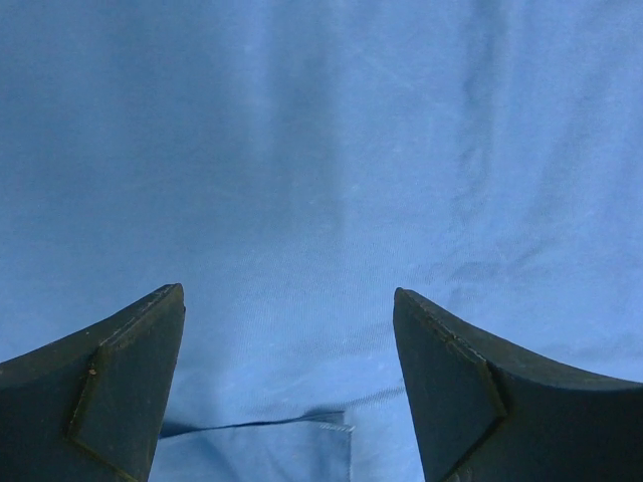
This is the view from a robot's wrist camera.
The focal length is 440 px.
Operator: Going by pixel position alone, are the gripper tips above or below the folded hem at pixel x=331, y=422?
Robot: above
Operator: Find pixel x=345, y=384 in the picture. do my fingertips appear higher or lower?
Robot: higher
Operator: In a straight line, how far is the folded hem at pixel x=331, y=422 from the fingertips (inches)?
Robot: 5.0
